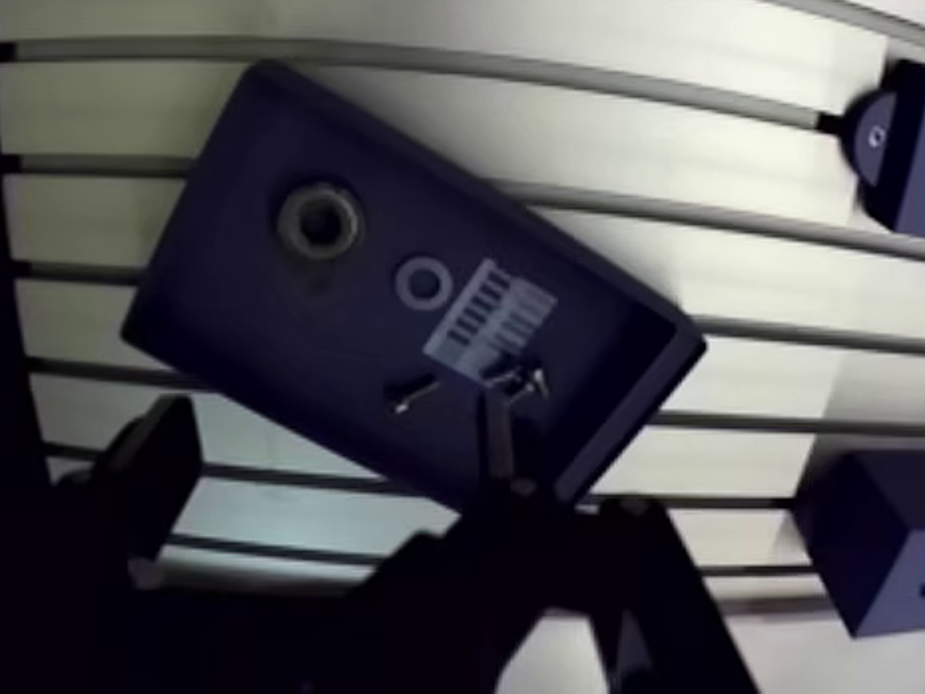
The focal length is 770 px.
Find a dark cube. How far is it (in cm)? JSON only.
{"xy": [904, 525], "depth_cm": 31.5}
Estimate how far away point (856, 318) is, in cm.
33.5
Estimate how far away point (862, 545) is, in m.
0.344
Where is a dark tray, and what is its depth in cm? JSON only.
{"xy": [276, 316], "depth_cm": 31.6}
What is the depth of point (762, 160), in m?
0.300
